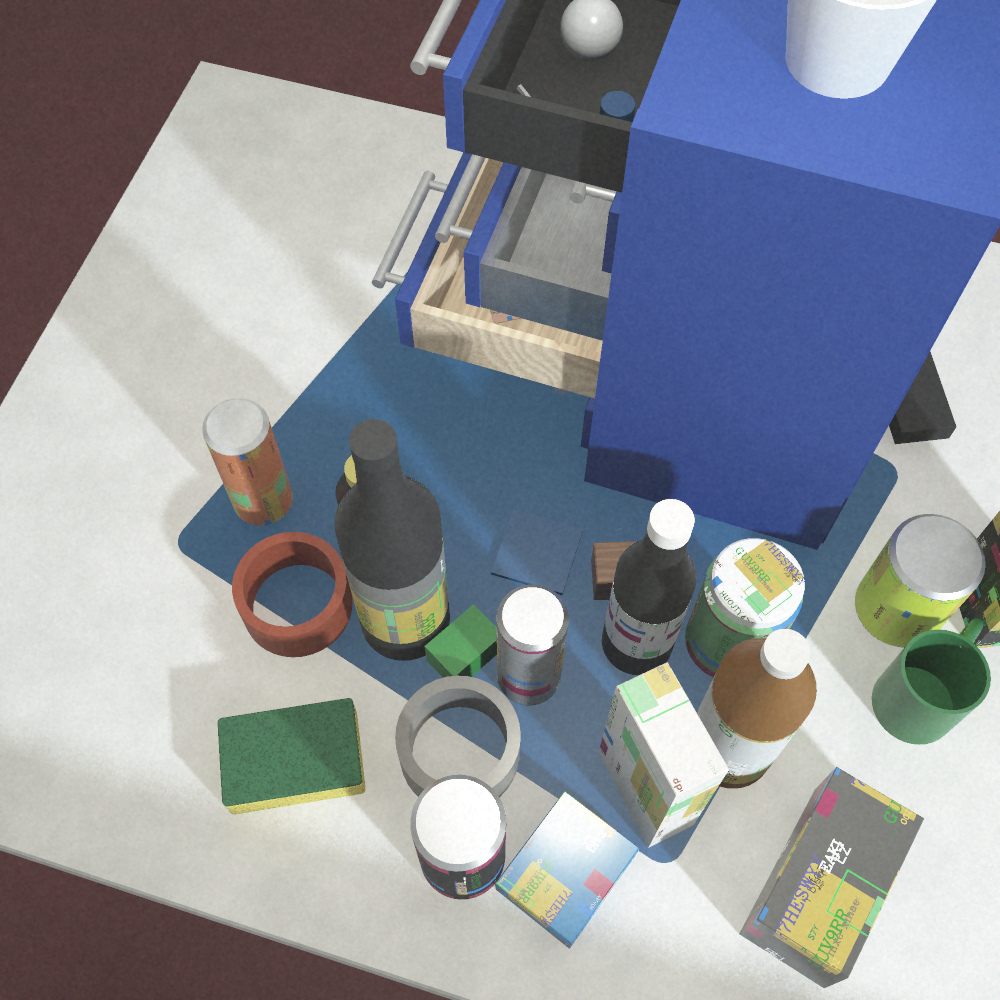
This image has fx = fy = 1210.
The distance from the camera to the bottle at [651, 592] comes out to 87.0 centimeters.
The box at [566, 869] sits 90.6 centimeters from the camera.
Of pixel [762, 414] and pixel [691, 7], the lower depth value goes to pixel [691, 7].
